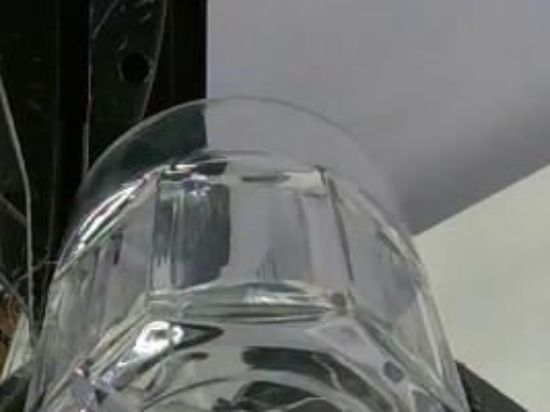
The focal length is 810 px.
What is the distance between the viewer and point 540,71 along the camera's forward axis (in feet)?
2.659

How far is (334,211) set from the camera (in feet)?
0.456

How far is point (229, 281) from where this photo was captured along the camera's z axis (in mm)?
108

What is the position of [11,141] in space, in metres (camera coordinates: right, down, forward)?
(-0.069, -0.017, 0.211)

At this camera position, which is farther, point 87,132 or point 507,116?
point 507,116

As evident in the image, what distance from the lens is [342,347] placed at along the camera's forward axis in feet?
0.342

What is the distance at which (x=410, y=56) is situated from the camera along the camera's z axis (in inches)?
31.40

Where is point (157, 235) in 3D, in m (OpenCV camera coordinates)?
(-0.018, 0.005, 0.122)

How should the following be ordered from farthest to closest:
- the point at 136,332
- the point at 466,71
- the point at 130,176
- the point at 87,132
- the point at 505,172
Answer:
the point at 505,172 > the point at 466,71 > the point at 87,132 > the point at 130,176 > the point at 136,332

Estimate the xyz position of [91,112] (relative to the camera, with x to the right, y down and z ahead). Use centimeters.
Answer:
(-4.7, -2.4, 20.6)

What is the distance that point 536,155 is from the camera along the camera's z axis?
862mm

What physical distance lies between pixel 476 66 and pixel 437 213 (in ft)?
0.567

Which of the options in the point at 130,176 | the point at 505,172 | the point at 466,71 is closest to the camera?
the point at 130,176

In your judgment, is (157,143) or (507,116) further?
(507,116)

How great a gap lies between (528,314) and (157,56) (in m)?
0.543

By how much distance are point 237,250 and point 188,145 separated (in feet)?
0.126

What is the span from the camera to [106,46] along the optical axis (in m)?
0.209

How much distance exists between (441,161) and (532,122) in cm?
9.9

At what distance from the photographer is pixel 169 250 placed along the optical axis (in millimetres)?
117

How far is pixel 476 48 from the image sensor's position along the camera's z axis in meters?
0.794

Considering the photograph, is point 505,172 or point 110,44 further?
point 505,172

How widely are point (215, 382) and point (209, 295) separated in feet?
0.037
